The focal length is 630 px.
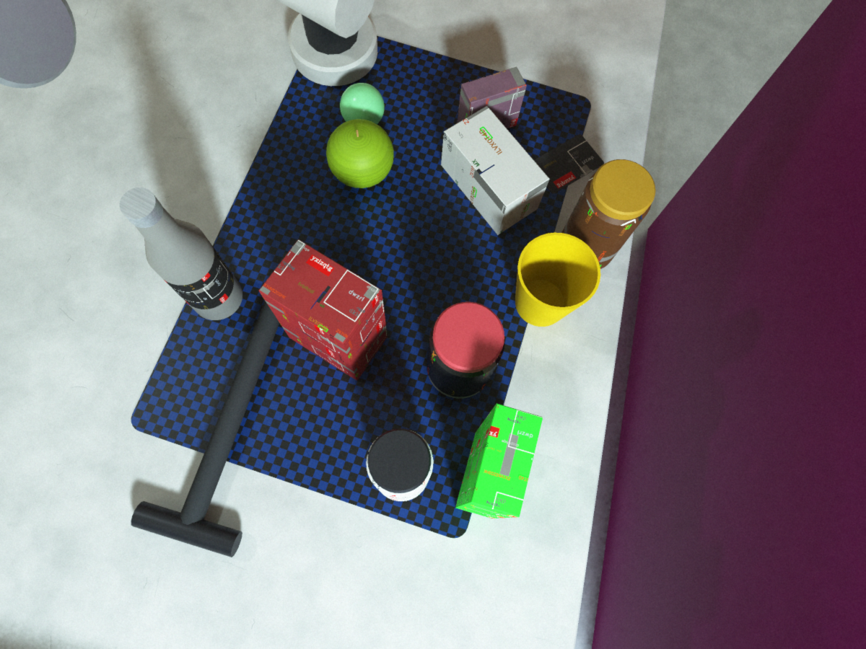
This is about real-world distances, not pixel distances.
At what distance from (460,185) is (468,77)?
6.82 inches

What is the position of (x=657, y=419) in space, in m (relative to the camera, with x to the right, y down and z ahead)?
(0.454, 0.192, 1.273)

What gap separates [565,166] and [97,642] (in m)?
0.761

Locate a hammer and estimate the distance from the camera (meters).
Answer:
[214,457], 0.672 meters

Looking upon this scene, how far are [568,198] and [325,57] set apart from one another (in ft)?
1.201

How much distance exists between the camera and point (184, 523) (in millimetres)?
651

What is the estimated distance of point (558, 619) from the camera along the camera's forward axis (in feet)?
2.165

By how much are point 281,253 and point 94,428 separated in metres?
0.288

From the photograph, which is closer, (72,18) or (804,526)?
(72,18)

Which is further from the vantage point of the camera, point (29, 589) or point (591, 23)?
point (591, 23)

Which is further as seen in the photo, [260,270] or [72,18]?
[260,270]

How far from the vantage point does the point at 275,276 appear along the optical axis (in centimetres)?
59.4

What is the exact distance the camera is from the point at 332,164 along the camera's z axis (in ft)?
2.474

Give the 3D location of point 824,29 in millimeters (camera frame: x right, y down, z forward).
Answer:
(586, -443, 941)

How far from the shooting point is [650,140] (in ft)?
5.731

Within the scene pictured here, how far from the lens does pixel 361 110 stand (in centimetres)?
78.3

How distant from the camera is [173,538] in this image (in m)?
0.651

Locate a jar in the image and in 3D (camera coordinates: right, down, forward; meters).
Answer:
[400, 464], at (-0.029, 0.124, 0.557)

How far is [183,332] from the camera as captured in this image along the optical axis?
0.738 metres
